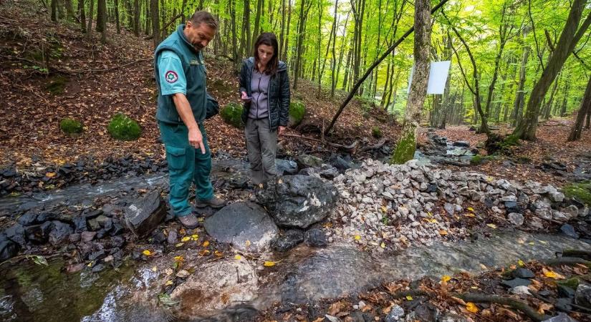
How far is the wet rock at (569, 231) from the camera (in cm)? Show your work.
Endpoints: (560, 228), (579, 235)
Real size ~ 30.8 cm
Apparent size = sqrt((579 - 560)**2 + (235 - 228)**2) = 20 px
Focal length ~ 270 px
Distance = focal length * real size / apparent size = 270 * 30.8 / 20 = 415.8 cm
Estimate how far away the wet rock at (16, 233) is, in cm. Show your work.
Endpoints: (20, 224), (20, 245)
Real size ~ 26.1 cm
Apparent size = 245 - 224 = 21 px
Distance = focal length * real size / apparent size = 270 * 26.1 / 21 = 335.6 cm
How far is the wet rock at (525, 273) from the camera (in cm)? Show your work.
Endpoints: (512, 272), (534, 275)
Real size ~ 23.6 cm
Apparent size = sqrt((534 - 512)**2 + (275 - 272)**2) = 22 px
Distance = focal length * real size / apparent size = 270 * 23.6 / 22 = 289.6 cm
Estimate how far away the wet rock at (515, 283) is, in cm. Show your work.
Endpoints: (501, 284), (530, 280)
Real size ~ 29.5 cm
Apparent size = sqrt((530 - 501)**2 + (284 - 280)**2) = 29 px
Distance = focal length * real size / apparent size = 270 * 29.5 / 29 = 274.7 cm
